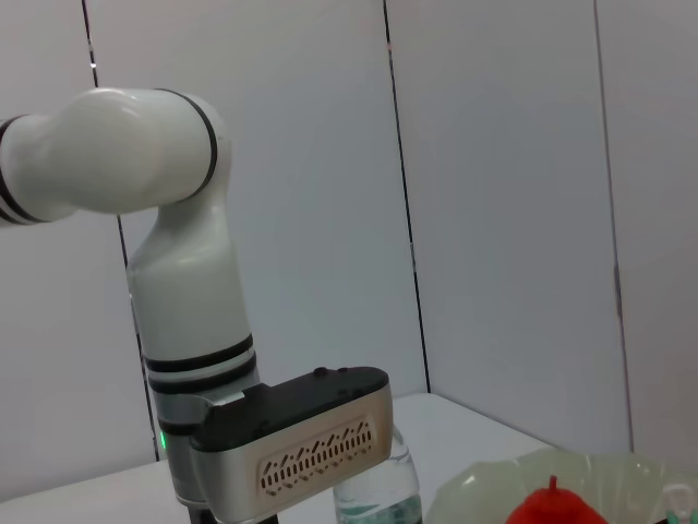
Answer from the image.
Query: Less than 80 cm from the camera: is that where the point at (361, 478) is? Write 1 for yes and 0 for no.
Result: 1
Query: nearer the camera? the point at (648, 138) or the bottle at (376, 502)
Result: the bottle at (376, 502)
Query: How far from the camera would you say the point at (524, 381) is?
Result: 78.7 cm
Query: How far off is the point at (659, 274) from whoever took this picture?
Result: 58.0 cm
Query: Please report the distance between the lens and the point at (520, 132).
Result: 72.4 cm
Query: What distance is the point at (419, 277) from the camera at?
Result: 98.4 cm
